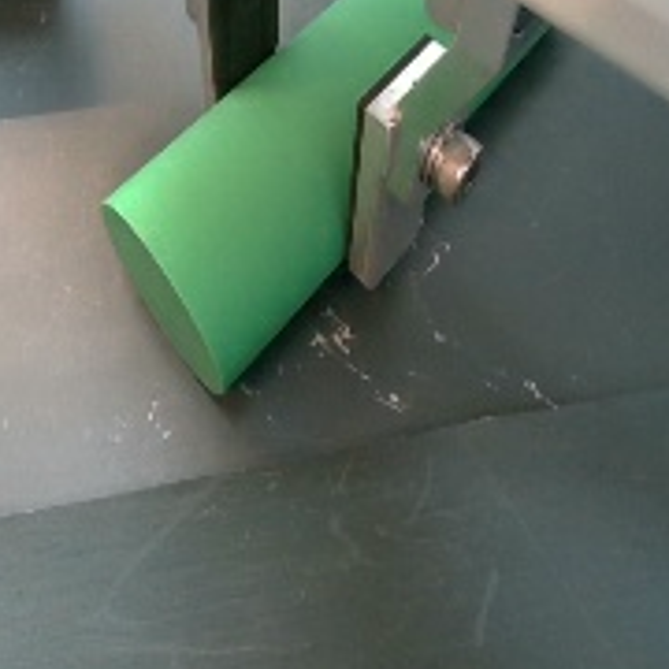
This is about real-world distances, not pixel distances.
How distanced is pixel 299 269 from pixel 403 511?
0.162 feet

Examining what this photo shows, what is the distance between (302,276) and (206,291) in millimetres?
25

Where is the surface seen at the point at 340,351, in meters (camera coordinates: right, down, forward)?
(0.001, 0.003, 0.143)

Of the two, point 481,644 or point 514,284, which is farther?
point 514,284

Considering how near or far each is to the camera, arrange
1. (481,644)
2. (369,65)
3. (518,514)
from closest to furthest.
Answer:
(481,644), (518,514), (369,65)

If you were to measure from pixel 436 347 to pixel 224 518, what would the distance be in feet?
0.214

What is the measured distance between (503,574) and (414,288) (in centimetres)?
7.0

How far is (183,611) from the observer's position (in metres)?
0.088

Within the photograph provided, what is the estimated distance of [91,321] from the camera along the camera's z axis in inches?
5.44

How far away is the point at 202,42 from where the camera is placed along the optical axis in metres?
0.136

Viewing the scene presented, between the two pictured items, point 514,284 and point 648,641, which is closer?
point 648,641

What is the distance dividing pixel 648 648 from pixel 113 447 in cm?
10.3

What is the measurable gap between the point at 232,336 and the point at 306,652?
0.056 m

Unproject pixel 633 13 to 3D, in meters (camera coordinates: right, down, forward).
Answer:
(0.032, -0.026, 0.064)

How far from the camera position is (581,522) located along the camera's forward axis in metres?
0.101

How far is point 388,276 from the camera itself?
5.98 inches

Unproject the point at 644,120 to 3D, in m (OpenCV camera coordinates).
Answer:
(0.093, -0.049, 0.181)

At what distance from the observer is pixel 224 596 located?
0.091 meters

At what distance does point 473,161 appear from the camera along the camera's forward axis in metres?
0.114

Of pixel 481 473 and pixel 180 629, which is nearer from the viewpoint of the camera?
pixel 180 629

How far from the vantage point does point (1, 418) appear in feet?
0.418

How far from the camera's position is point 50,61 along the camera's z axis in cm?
16.6

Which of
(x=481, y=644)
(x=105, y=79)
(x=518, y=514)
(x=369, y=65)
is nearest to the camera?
(x=481, y=644)
